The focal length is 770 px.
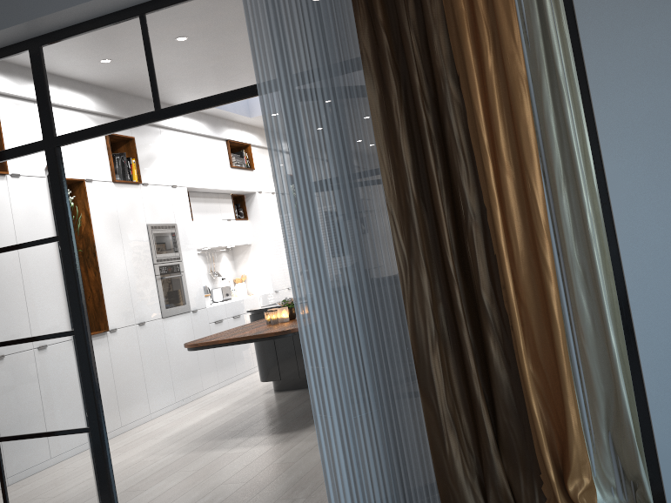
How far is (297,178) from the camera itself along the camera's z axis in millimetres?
3422

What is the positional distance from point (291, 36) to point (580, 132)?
4.25 ft

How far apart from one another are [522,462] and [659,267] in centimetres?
93

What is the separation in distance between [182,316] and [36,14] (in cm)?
501

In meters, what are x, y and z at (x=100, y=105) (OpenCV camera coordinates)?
(-1.23, -0.76, 4.02)

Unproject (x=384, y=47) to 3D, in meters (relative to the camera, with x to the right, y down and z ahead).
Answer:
(0.20, -0.84, 3.14)

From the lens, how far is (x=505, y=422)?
3.07m

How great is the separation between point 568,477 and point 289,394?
5.00 metres

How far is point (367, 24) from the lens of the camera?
125 inches

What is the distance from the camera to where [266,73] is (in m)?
3.44

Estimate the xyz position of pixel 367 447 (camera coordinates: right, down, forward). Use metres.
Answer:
(0.14, 0.84, 3.34)

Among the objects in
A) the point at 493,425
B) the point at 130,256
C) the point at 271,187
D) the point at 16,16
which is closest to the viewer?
the point at 493,425

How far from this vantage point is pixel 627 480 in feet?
9.92

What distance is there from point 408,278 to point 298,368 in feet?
15.9

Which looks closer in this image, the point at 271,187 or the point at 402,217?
the point at 402,217

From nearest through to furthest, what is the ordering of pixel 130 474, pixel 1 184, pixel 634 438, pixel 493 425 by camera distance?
pixel 634 438 → pixel 493 425 → pixel 1 184 → pixel 130 474

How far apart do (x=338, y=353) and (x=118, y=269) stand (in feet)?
15.3

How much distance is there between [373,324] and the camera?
333 centimetres

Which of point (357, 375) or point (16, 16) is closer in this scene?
point (357, 375)

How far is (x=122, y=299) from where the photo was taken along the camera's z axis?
7.49 metres

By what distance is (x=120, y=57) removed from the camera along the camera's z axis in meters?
3.97

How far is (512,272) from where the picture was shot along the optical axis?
3084 mm

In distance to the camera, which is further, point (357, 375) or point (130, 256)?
point (130, 256)
